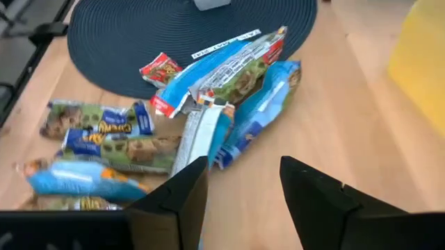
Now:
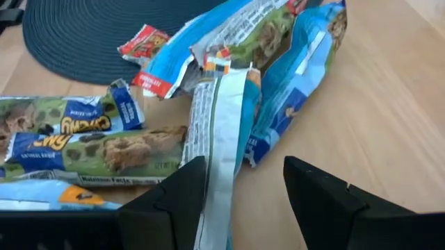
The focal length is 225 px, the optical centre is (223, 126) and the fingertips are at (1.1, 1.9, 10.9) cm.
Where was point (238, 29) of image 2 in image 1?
[224, 74]
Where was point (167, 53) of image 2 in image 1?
[174, 86]
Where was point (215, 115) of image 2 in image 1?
[197, 134]
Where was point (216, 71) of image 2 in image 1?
[203, 105]
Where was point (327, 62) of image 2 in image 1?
[284, 103]
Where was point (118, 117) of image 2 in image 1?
[137, 125]
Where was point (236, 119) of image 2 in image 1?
[208, 139]
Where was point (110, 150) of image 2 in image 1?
[130, 148]
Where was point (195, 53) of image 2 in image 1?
[191, 91]
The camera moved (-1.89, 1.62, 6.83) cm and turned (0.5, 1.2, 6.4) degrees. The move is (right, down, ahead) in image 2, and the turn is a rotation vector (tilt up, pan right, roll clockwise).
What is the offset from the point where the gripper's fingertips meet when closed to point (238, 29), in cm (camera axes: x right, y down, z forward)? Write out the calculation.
In image 1: (224, 74)
Lens distortion: small
Corrected for the turn = (224, 74) rotated by (-0.5, -1.2, -6.4) degrees = (214, 77)
Disparity in y = 77 - 29 = 48 px
Pixels from centre = 77 - 126 = -49 px
Depth = (focal length · move down - pixels from centre · move ahead) / disparity = (225 · 1.62 - (-49) · 6.83) / 48 = (364.5 - (-334.67)) / 48 = 699.17 / 48 = 14.6 cm
Right of the camera = (x - centre x) · depth / focal length = (238 - 223) · 14.6 / 225 = 1.0 cm
Down from the camera = (y - centre y) · depth / focal length = (29 - 126) · 14.6 / 225 = -6.3 cm
Offset = (right, down, depth) - fingertips = (1.0, -6.3, 14.6) - (1.1, 1.9, 10.9) = (-0.1, -8.2, 3.7) cm
Would closing now pinch that exact spot? no
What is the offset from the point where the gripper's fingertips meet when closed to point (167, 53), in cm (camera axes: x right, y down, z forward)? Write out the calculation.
In image 1: (174, 86)
Lens distortion: small
Corrected for the turn = (174, 86) rotated by (-0.5, -1.2, -6.4) degrees = (165, 94)
Disparity in y = 94 - 53 = 41 px
Pixels from centre = 94 - 126 = -32 px
Depth = (focal length · move down - pixels from centre · move ahead) / disparity = (225 · 1.62 - (-32) · 6.83) / 41 = (364.5 - (-218.56)) / 41 = 583.06 / 41 = 14.2 cm
Right of the camera = (x - centre x) · depth / focal length = (167 - 223) · 14.2 / 225 = -3.5 cm
Down from the camera = (y - centre y) · depth / focal length = (53 - 126) · 14.2 / 225 = -4.6 cm
Offset = (right, down, depth) - fingertips = (-3.5, -4.6, 14.2) - (1.1, 1.9, 10.9) = (-4.6, -6.5, 3.3) cm
Would closing now pinch that exact spot? no
